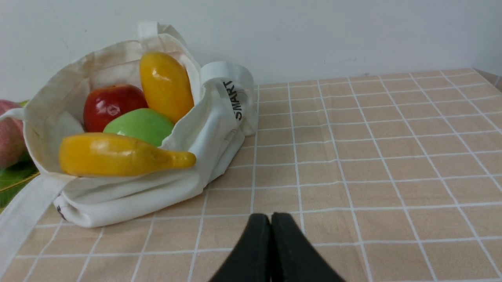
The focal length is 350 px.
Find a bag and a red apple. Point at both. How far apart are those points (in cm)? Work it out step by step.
Bag: at (100, 201), depth ≈ 33.1 cm
Red apple: at (114, 100), depth ≈ 39.7 cm
Gap in the image plane ≈ 10.3 cm
Depth gap = 39.7 - 33.1 = 6.6 cm
Distance = sqrt(gap in the image plane^2 + depth gap^2) = sqrt(10.3^2 + 6.6^2) = 12.2 cm
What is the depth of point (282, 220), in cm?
9.6
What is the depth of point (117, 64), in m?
0.443
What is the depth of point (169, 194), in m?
0.346
